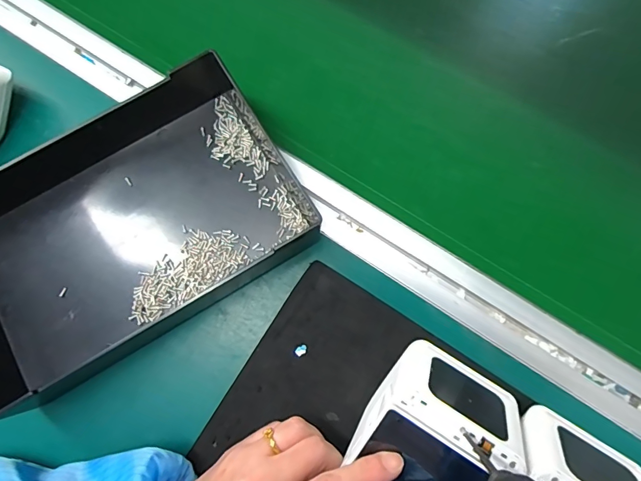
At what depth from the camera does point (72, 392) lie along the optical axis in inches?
11.81

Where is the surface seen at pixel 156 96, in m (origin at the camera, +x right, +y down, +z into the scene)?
(-0.128, -0.112, 0.311)

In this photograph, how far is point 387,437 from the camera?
1.222 feet

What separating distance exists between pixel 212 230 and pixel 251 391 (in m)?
0.127

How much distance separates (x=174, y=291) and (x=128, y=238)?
2.29 inches

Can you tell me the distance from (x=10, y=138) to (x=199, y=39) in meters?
0.191

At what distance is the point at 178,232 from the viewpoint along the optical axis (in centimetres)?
32.0

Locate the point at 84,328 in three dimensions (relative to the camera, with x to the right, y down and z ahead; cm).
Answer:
(-18.0, 6.7, 30.1)

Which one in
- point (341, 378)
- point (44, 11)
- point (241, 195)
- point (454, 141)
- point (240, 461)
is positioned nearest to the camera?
point (240, 461)

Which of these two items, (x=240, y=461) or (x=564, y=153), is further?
(x=564, y=153)

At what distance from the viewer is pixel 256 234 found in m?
0.321

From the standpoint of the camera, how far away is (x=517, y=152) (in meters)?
0.355

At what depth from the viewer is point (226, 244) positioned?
318 millimetres

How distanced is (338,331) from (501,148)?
0.209 metres

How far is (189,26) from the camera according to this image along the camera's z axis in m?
0.372

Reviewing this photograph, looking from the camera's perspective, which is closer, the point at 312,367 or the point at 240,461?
the point at 240,461

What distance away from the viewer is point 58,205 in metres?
0.327

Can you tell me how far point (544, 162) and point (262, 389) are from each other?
29.4 centimetres

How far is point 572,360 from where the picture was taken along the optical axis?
322 mm

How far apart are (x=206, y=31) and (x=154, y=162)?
0.139m

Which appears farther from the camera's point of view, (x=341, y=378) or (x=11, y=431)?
(x=11, y=431)

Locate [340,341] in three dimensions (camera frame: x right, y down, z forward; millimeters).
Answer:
(14, 75, 301)

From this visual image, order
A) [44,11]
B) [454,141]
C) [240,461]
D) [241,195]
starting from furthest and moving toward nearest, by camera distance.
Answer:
[44,11], [454,141], [241,195], [240,461]
